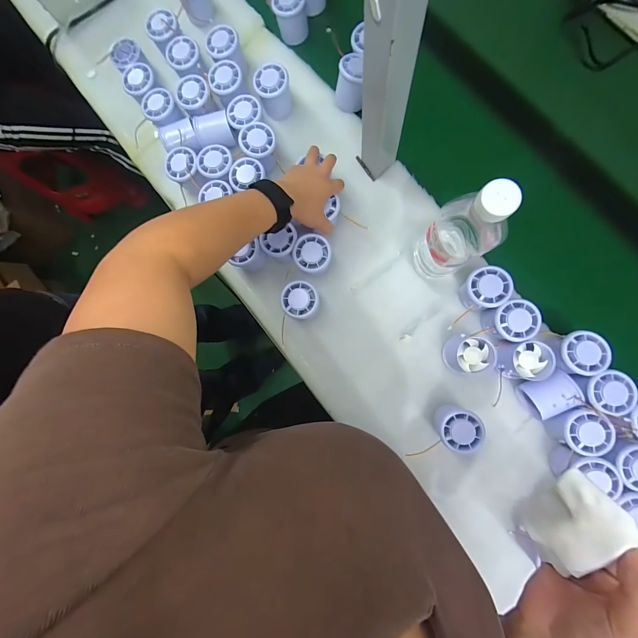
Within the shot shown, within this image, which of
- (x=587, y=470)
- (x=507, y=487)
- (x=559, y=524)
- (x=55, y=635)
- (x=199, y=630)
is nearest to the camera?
(x=55, y=635)

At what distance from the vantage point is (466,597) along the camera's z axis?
0.182 m

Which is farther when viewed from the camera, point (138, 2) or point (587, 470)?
point (138, 2)

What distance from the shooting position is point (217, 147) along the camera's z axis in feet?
1.565

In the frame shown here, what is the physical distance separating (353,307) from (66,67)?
0.739m

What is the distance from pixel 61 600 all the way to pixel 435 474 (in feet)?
1.539

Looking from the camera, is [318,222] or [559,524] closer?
[559,524]

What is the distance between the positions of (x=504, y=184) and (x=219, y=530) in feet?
0.978

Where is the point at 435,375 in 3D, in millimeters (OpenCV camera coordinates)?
(178, 86, 464)

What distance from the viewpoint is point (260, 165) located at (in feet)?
1.533

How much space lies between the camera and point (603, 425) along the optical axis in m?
0.377

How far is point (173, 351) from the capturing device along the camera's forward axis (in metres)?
0.166

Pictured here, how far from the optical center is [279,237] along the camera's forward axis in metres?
0.452

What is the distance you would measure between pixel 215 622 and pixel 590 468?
47.3 centimetres

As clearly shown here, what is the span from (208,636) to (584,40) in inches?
31.80

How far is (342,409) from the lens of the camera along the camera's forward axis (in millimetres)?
482

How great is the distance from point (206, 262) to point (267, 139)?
0.293m

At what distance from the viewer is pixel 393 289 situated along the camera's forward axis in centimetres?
48.0

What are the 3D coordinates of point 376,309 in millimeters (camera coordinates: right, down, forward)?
(90, -16, 481)

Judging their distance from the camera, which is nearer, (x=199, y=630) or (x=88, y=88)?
(x=199, y=630)

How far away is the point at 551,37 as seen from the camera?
19.98 inches

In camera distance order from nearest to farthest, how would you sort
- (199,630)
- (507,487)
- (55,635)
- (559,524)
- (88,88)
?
(55,635), (199,630), (559,524), (507,487), (88,88)

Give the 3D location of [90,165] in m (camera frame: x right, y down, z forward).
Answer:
(-0.953, -0.640, 1.263)
